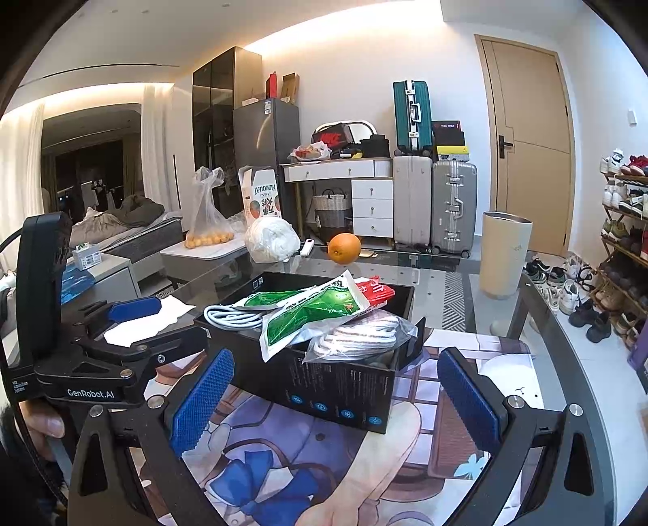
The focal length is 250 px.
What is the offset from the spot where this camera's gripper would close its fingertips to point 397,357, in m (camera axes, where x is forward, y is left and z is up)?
(0.017, -0.037, -0.011)

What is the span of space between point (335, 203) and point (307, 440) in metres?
2.087

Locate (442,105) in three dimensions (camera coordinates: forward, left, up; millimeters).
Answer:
(1686, -963, 1583)

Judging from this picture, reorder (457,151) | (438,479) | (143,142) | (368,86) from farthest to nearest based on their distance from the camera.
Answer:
(143,142)
(368,86)
(457,151)
(438,479)

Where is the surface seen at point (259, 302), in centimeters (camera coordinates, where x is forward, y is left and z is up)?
(22.2, 7.0, -2.1)

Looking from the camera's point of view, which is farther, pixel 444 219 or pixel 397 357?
pixel 444 219

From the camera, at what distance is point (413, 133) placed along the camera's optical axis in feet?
5.178

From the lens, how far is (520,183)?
1687mm

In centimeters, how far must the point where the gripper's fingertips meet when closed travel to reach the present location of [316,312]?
4.2

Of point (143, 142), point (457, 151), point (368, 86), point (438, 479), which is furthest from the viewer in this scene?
point (143, 142)

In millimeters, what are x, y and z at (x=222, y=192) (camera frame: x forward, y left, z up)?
(2558, 1318, 1023)

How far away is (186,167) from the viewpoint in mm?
2570

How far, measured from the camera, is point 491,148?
5.507 feet

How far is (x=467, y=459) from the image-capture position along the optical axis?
129mm

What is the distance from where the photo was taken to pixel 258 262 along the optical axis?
21.62 inches

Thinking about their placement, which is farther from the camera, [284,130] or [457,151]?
[284,130]

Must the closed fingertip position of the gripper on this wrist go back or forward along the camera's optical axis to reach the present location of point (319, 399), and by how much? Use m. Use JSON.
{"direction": "forward", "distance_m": 0.042}

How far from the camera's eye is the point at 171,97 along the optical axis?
7.138 feet

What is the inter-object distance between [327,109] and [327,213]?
115.2cm

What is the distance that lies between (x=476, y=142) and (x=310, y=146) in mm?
1521

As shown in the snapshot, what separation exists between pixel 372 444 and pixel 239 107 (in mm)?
2757

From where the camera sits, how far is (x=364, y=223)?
6.668 feet

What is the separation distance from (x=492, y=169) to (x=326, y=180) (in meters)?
1.633

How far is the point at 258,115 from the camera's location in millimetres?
1896

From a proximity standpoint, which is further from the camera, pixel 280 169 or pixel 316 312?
pixel 280 169

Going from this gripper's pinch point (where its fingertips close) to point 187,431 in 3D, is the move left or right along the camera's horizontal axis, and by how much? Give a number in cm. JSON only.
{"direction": "left", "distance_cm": 4.9}

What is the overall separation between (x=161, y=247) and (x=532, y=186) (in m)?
3.203
